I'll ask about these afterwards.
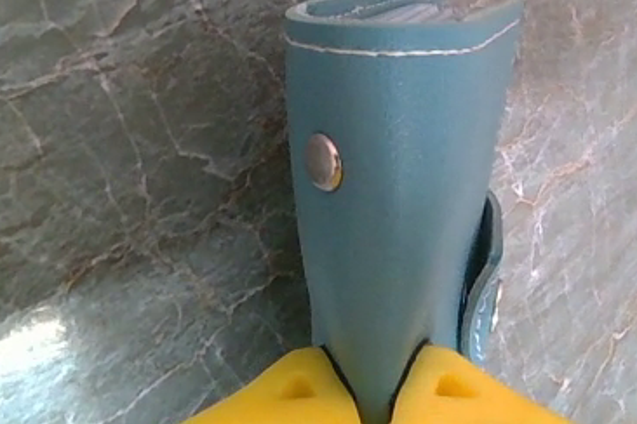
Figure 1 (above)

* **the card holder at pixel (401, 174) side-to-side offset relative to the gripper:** right: 0.3cm
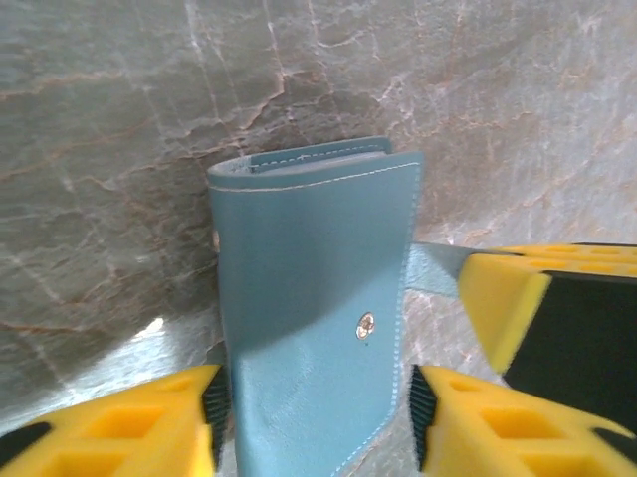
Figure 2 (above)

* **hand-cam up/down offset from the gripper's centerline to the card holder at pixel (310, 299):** up: 1.3cm
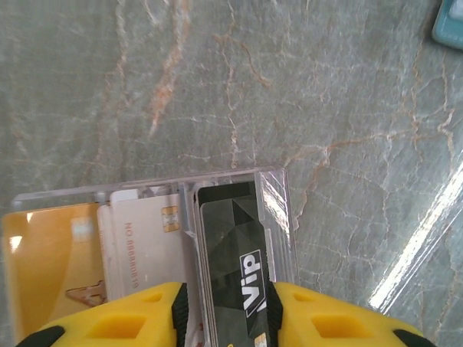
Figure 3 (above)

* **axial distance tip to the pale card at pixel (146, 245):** 3.5cm
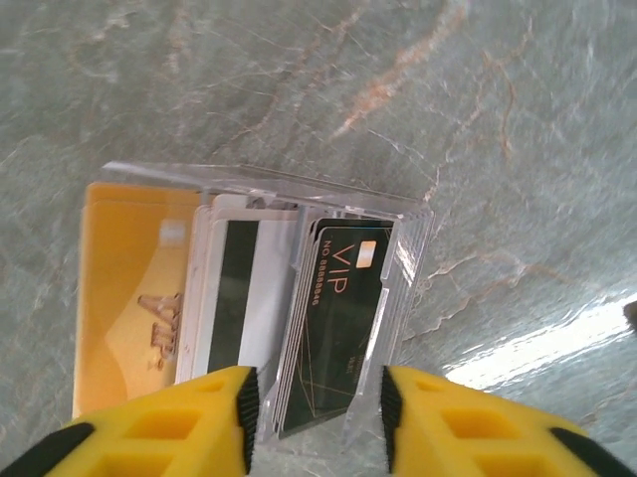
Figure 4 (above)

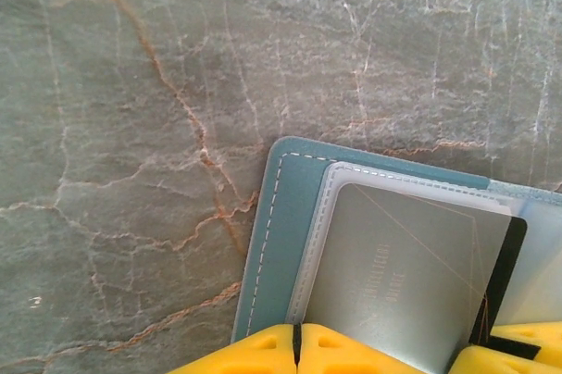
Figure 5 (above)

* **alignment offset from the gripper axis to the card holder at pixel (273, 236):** left: 0.6cm, then up: 2.8cm
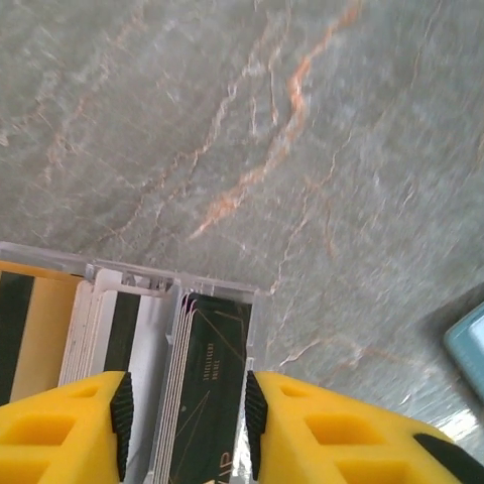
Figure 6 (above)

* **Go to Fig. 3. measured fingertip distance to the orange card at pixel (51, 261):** 7.8cm
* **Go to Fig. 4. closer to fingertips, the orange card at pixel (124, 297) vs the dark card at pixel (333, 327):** the dark card
